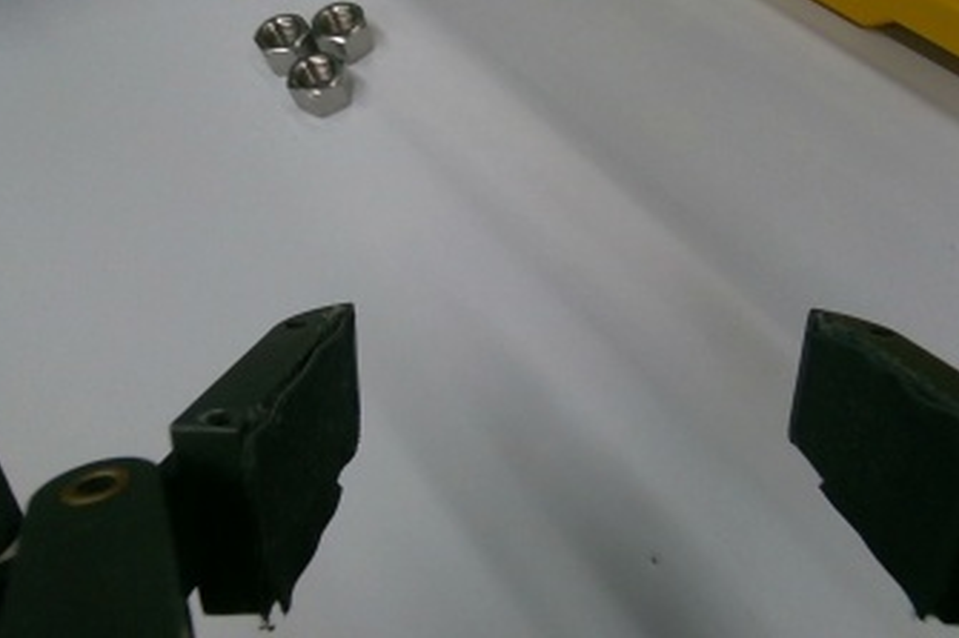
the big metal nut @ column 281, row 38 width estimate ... 0.02 m
